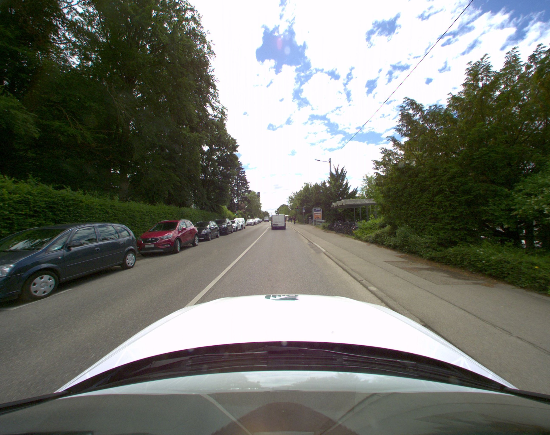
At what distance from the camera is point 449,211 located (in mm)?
6016

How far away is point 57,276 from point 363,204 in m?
17.2

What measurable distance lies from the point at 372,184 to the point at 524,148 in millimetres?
4727

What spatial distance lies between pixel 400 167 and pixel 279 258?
558 cm

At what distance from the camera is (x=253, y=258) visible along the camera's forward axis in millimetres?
7671

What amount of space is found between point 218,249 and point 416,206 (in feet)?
28.2

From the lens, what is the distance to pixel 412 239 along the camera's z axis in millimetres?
7332

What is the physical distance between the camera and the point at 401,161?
25.9 feet

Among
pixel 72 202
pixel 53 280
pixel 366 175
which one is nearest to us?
pixel 53 280

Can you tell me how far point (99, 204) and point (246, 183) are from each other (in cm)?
6991

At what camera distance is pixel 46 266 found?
448cm

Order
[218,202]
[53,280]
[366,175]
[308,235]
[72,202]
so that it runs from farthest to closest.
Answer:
[218,202] → [366,175] → [308,235] → [72,202] → [53,280]

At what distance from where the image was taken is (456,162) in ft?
19.0

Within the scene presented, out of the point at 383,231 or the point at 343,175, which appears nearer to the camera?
the point at 383,231

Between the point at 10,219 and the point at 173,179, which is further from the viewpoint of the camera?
the point at 173,179

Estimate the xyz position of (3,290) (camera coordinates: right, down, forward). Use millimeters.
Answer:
(-5324, 1419, 3975)

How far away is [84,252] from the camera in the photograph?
5.32m

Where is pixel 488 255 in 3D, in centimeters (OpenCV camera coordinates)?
(483, 90, 475)

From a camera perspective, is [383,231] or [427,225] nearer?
[427,225]

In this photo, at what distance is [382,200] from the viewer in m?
9.28

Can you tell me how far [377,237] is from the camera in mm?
10378

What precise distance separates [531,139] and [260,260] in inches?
334

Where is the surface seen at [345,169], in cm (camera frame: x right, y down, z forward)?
(770, -529, 2366)
